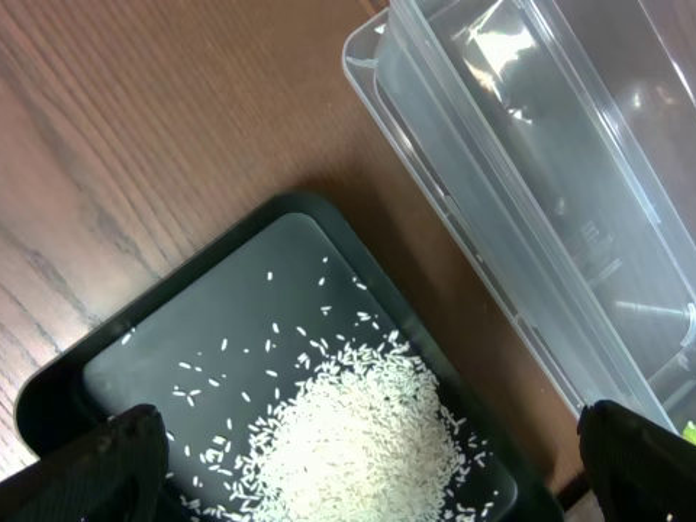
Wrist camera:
**Determine if the black tray at (x=295, y=239) is positioned left of the end effector. Return a boolean.**
true

**fingertips to the black tray at (x=295, y=239), forward component along the approach axis only in cm? Spell it out.**
nineteen centimetres

